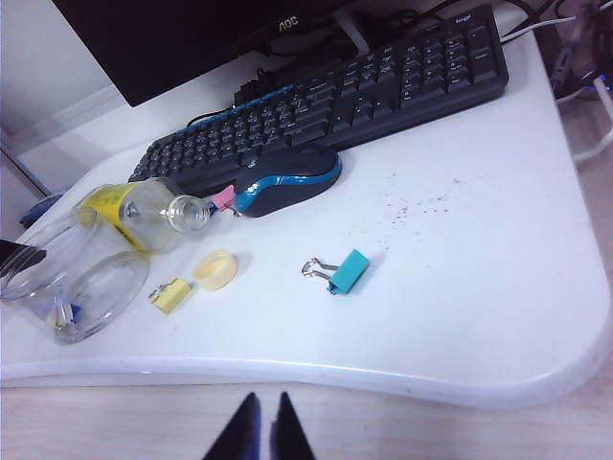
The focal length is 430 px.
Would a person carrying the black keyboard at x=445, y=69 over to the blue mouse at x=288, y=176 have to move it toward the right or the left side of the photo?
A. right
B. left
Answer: B.
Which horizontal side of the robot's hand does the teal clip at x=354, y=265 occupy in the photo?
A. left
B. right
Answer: B.
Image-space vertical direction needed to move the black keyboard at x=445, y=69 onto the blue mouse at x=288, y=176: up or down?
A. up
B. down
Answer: B.
